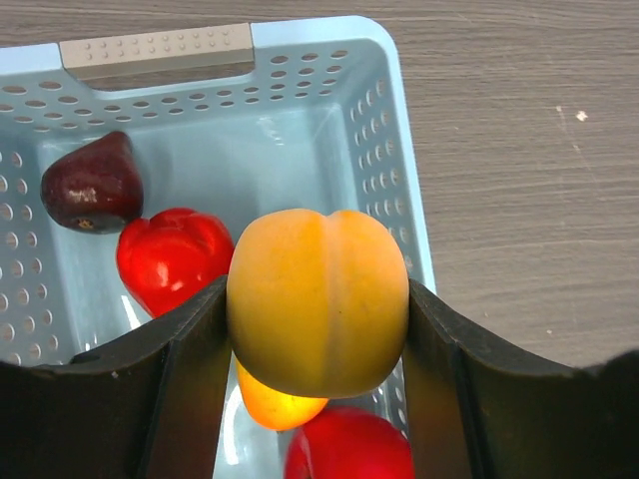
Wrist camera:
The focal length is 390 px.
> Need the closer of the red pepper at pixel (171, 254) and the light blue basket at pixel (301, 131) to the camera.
The red pepper.
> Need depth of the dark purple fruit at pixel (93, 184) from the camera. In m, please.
Roughly 0.196 metres.
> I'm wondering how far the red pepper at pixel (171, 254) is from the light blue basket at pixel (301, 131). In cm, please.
Roughly 11.7 centimetres.
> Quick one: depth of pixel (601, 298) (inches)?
Roughly 11.6 inches.
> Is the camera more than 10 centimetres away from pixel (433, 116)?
Yes.
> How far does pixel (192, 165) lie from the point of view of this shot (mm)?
Roughly 246 millimetres.
